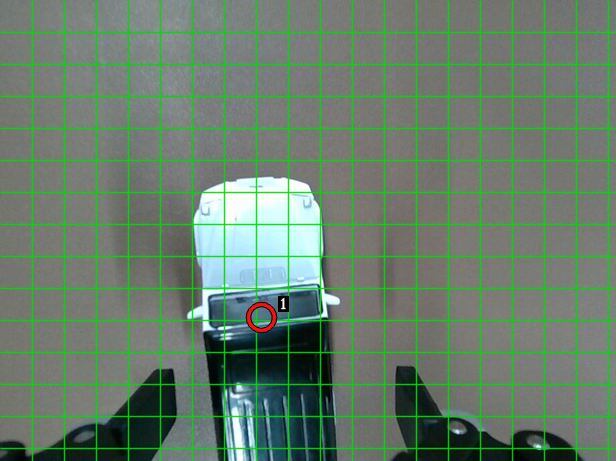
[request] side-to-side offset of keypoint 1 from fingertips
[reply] left by 0.7 cm
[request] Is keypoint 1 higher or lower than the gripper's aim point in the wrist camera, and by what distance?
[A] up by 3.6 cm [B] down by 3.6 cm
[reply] A
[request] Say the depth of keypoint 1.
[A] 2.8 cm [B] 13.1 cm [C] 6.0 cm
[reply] B
